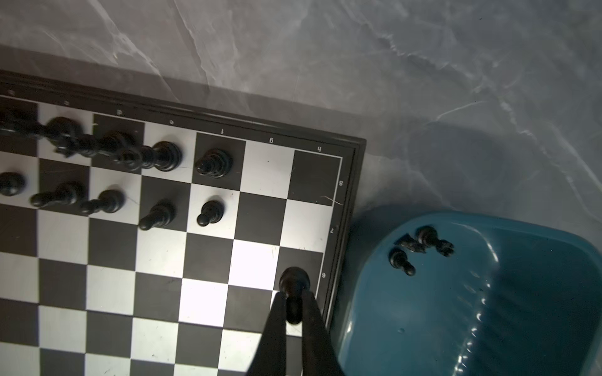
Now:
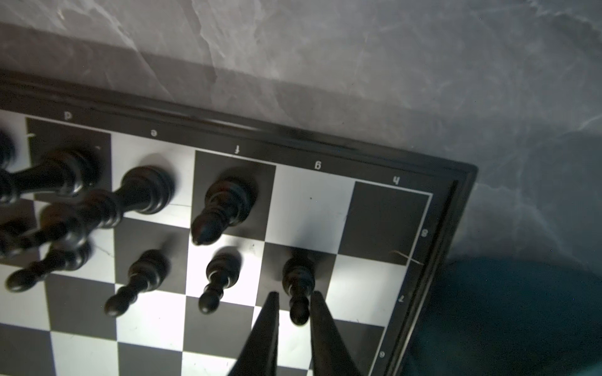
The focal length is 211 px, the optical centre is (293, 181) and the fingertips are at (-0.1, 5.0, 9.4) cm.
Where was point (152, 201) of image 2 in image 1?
[169, 160]
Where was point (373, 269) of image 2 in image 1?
[311, 209]
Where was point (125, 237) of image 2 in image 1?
[148, 190]
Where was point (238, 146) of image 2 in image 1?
[223, 129]
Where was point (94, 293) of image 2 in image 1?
[123, 232]
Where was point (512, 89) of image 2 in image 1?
[391, 97]
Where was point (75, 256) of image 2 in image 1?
[116, 202]
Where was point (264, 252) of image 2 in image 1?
[239, 198]
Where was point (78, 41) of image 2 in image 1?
[124, 70]
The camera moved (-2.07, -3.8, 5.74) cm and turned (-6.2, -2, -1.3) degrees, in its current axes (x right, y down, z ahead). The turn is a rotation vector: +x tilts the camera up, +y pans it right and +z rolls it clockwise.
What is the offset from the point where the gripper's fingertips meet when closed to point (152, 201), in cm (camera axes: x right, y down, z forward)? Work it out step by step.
Same point in image 1: (169, 160)
Lens distortion: small
Corrected for the turn = (169, 160) rotated by (6.2, 2, 1.3) degrees = (177, 135)
Parallax in y = 135 - 201 = -66 px
Pixels from centre = 135 - 181 = -46 px
Depth = (focal length * move down - pixels from centre * move ahead) / parallax = (211 * (-3.8) - (-46) * 5.74) / (-66) = (-801.8 - (-264.04)) / (-66) = -537.76 / (-66) = 8.1 cm
Right of the camera = (x - centre x) * depth / focal length = (152 - 293) * 8.1 / 211 = -5.4 cm
Down from the camera = (y - centre y) * depth / focal length = (201 - 181) * 8.1 / 211 = 0.8 cm
From the fingertips = (right, down, depth) - fingertips = (-5.4, 0.8, 8.1) - (-0.1, 5.0, 9.4) = (-5.3, -4.2, -1.3) cm
Is that point where the fingertips would close? no
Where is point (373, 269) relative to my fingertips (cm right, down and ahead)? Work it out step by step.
Same point in image 1: (311, 209)
Lens distortion: small
Corrected for the turn = (311, 209) rotated by (6.2, 2, 1.3) degrees = (318, 187)
Parallax in y = 187 - 269 = -82 px
Pixels from centre = 187 - 181 = 6 px
Depth = (focal length * move down - pixels from centre * move ahead) / parallax = (211 * (-3.8) - 6 * 5.74) / (-82) = (-801.8 - 34.44) / (-82) = -836.24 / (-82) = 10.2 cm
Right of the camera: about 3.9 cm
Down from the camera: about 4.0 cm
From the fingertips = (right, down, depth) - fingertips = (3.9, 4.0, 10.2) - (-0.1, 5.0, 9.4) = (4.0, -1.0, 0.8) cm
Is that point where the fingertips would close? maybe
